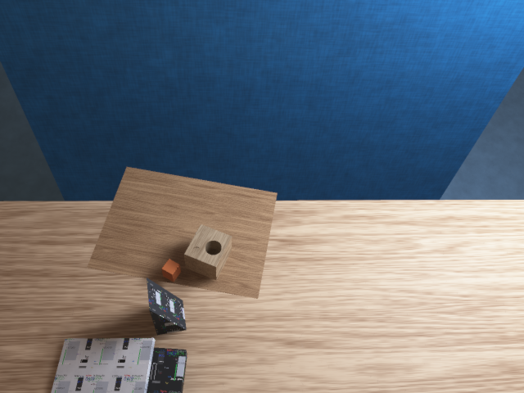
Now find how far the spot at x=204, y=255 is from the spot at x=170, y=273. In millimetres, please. 79
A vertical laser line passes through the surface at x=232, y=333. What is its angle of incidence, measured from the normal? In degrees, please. 0
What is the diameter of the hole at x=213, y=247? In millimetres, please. 35
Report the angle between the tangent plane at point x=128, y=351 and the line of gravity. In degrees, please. 77
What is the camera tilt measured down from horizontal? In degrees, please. 56
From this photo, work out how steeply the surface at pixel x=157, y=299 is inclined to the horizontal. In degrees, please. 67
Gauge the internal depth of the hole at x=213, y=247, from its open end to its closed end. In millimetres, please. 39
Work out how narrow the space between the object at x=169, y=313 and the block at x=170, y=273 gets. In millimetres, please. 44
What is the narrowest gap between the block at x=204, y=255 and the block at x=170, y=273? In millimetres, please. 14
